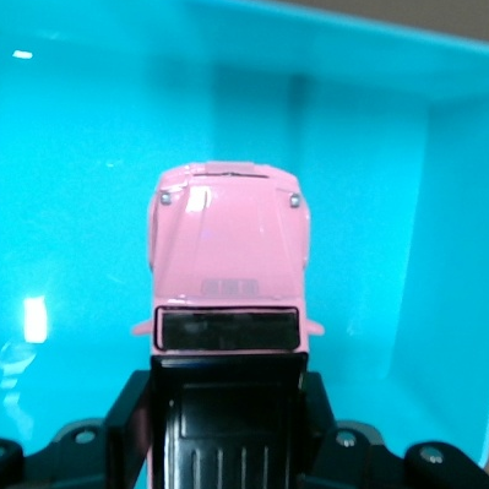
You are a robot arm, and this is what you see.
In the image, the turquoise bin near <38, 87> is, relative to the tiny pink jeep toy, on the left.
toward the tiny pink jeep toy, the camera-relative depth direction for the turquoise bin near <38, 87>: closer
